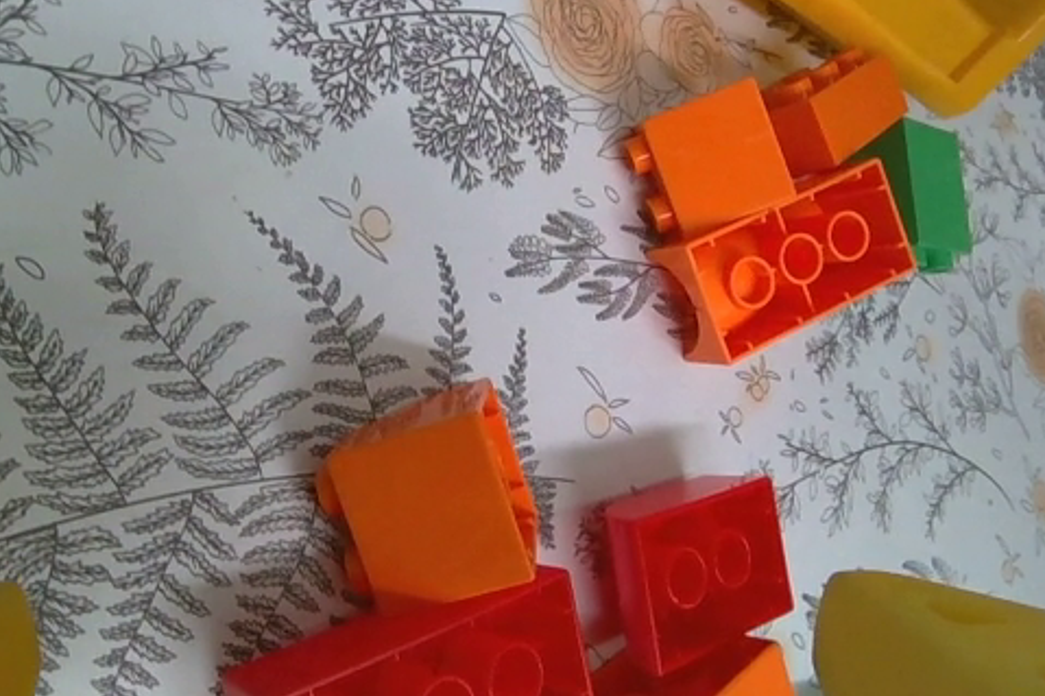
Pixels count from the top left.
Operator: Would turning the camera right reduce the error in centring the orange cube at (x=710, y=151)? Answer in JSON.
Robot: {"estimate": "yes"}
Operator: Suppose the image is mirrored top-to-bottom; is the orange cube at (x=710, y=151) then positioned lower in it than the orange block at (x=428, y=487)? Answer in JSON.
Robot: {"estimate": "yes"}
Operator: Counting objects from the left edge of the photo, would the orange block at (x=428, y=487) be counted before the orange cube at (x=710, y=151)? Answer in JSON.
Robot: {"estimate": "yes"}
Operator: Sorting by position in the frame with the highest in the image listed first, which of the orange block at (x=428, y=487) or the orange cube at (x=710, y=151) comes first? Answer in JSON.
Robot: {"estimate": "the orange cube"}
